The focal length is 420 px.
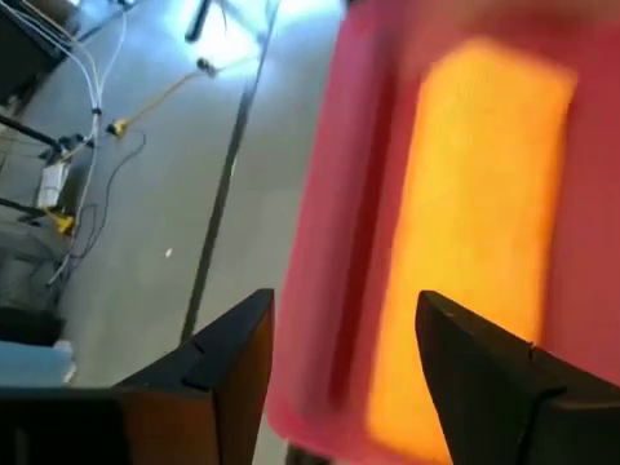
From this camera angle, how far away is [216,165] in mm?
2005

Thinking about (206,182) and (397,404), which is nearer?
(397,404)

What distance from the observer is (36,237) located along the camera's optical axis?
2945 millimetres

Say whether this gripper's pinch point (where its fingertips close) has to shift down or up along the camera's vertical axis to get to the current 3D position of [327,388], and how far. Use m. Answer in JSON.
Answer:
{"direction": "down", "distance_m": 0.063}

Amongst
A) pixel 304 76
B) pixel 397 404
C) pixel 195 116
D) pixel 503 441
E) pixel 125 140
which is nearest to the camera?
pixel 503 441

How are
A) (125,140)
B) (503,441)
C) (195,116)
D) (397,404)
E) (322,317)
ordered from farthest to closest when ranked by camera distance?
(125,140) > (195,116) > (322,317) > (397,404) > (503,441)

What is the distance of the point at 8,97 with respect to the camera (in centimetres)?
316.8

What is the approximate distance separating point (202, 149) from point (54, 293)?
146.5 centimetres

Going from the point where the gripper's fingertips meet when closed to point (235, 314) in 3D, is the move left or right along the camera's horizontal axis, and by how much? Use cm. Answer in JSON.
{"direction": "left", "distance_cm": 2.6}

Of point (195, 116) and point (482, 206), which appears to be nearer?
point (482, 206)

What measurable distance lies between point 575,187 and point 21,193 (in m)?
3.672

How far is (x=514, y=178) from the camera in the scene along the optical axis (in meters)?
0.201

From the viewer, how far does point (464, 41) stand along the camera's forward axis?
26.2cm

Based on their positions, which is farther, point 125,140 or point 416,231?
point 125,140

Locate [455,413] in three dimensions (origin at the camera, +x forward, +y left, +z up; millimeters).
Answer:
(82, -29, -36)

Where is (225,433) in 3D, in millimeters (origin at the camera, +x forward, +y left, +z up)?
(60, 12, -29)

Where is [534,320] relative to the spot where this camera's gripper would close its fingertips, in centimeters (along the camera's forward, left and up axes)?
(8.0, -9.2, -2.1)

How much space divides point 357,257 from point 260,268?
56.56 inches

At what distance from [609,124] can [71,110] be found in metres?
3.648

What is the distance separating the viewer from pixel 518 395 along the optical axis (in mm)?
61

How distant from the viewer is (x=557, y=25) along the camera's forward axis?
0.755ft

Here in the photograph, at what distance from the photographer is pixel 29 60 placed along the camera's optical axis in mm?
3172

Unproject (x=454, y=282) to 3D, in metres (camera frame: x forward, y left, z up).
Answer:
(0.191, -0.066, -0.023)

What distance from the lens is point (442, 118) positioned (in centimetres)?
21.4

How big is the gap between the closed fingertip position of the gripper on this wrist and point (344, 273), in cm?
13.3

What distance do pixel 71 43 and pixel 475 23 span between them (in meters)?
4.080

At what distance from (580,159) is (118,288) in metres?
2.354
